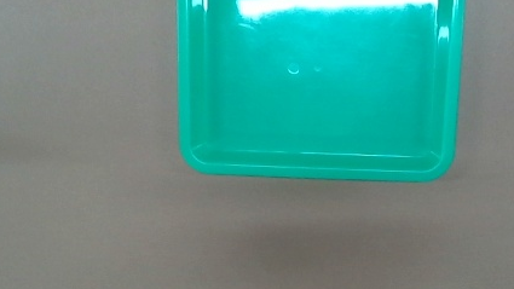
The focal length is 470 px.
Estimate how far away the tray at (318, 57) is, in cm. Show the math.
Physical size ~ 32.9 cm
Edges: (179, 63), (458, 67)
Size in the image = sqrt((458 - 179)**2 + (67 - 63)**2) = 279 px
Depth = focal length * physical size / size in the image = 470 * 32.9 / 279 = 55.4 cm
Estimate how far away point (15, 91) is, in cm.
60.6
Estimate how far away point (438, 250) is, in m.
0.61
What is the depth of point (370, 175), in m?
0.57
